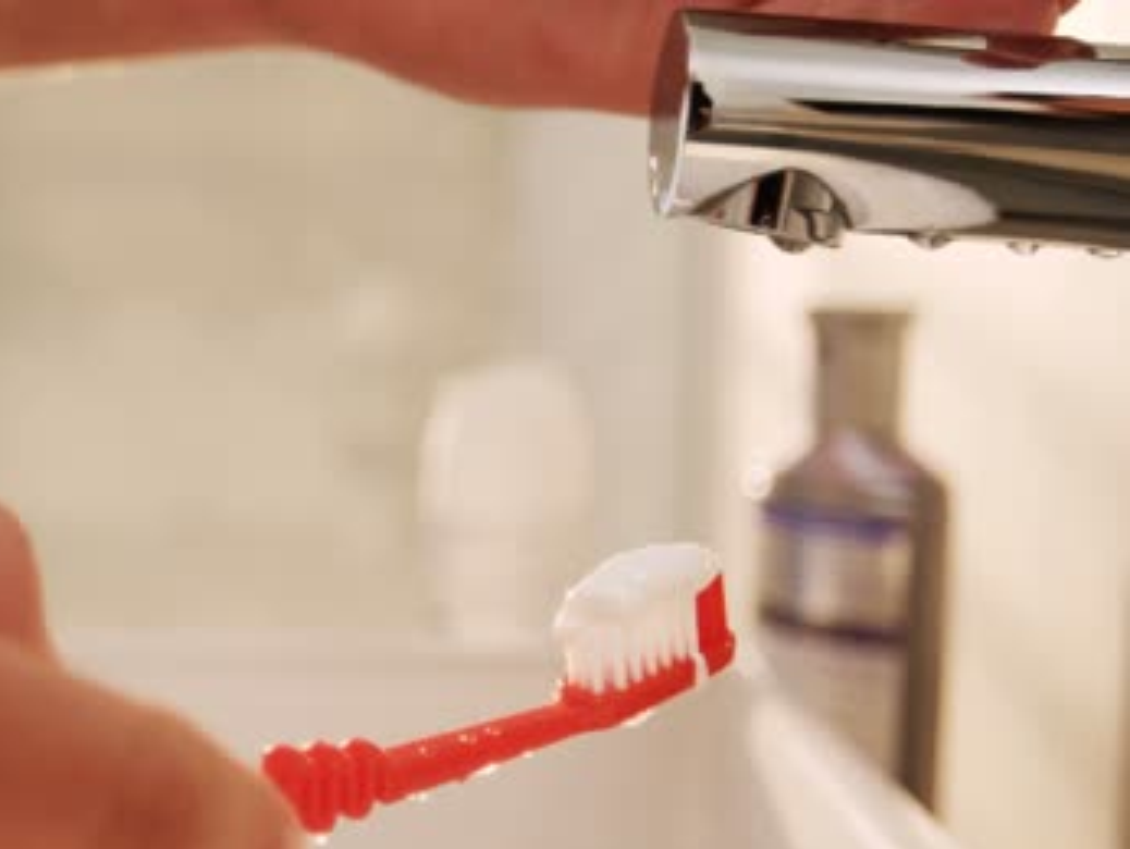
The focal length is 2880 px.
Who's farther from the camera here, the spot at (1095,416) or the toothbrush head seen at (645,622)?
the spot at (1095,416)

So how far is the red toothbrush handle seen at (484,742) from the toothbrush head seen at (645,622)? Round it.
0.04m

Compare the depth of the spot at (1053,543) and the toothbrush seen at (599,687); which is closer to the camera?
the toothbrush seen at (599,687)

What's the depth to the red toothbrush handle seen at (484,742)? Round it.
0.48m

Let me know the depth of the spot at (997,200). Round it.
0.43m

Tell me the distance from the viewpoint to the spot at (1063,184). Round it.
0.43m

